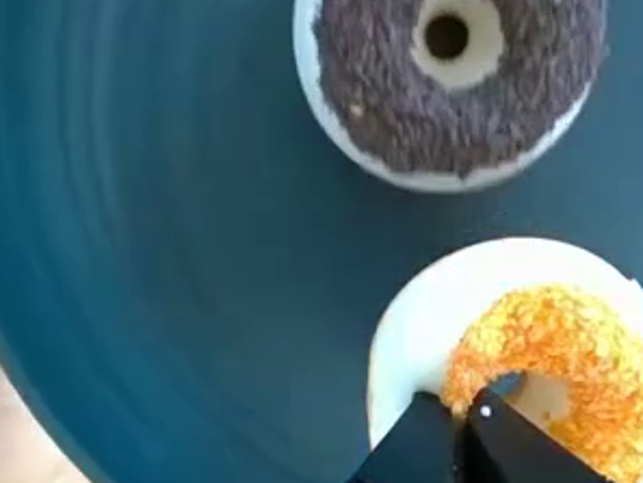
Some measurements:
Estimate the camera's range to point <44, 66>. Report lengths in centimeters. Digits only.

12.1

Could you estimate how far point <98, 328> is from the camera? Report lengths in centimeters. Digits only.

12.6

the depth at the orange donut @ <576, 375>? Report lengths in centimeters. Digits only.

9.9

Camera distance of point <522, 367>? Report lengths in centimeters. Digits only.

9.9

